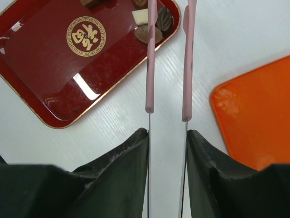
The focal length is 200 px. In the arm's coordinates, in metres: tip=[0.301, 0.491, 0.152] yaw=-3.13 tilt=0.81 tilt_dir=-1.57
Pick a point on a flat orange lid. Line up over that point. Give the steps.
Flat orange lid: at (288, 109)
Where the gripper would land: (167, 114)
Gap right in the picture ≈ 0.177 m
Gap up in the picture ≈ 0.010 m
Picture right, in the arm's axes = (cos(yaw), sin(yaw)) = (cos(-3.13), sin(-3.13)) = (-1.000, -0.012)
Picture up, in the arm's axes = (-sin(yaw), cos(yaw)) = (0.012, -1.000)
Move = gap right × picture right + gap up × picture up = 0.177 × (-1.000, -0.012) + 0.010 × (0.012, -1.000) = (-0.177, -0.012) m
Goal = tip + move = (0.301, 0.491) + (-0.177, -0.012) = (0.124, 0.479) m
Distance to move = √((-0.177)² + (-0.012)²) = 0.177 m
Lined up before moving (within 0.02 m)? 0.177 ≥ 0.02, so no
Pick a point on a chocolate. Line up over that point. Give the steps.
Chocolate: at (142, 34)
Where the gripper would land: (167, 114)
Gap right in the picture ≈ -0.033 m
Gap up in the picture ≈ 0.109 m
Picture right, in the arm's axes = (cos(yaw), sin(yaw)) = (cos(-3.13), sin(-3.13)) = (-1.000, -0.012)
Picture up, in the arm's axes = (-sin(yaw), cos(yaw)) = (0.012, -1.000)
Move = gap right × picture right + gap up × picture up = -0.033 × (-1.000, -0.012) + 0.109 × (0.012, -1.000) = (0.034, -0.109) m
Goal = tip + move = (0.301, 0.491) + (0.034, -0.109) = (0.335, 0.382) m
Distance to move = √(0.034² + (-0.109)²) = 0.114 m
Lined up before moving (within 0.02 m)? 0.114 ≥ 0.02, so no
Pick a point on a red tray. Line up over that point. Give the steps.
Red tray: at (34, 77)
Where the gripper would land: (167, 114)
Gap right in the picture ≈ -0.190 m
Gap up in the picture ≈ 0.054 m
Picture right, in the arm's axes = (cos(yaw), sin(yaw)) = (cos(-3.13), sin(-3.13)) = (-1.000, -0.012)
Picture up, in the arm's axes = (-sin(yaw), cos(yaw)) = (0.012, -1.000)
Move = gap right × picture right + gap up × picture up = -0.190 × (-1.000, -0.012) + 0.054 × (0.012, -1.000) = (0.191, -0.052) m
Goal = tip + move = (0.301, 0.491) + (0.191, -0.052) = (0.492, 0.439) m
Distance to move = √(0.191² + (-0.052)²) = 0.198 m
Lined up before moving (within 0.02 m)? 0.198 ≥ 0.02, so no
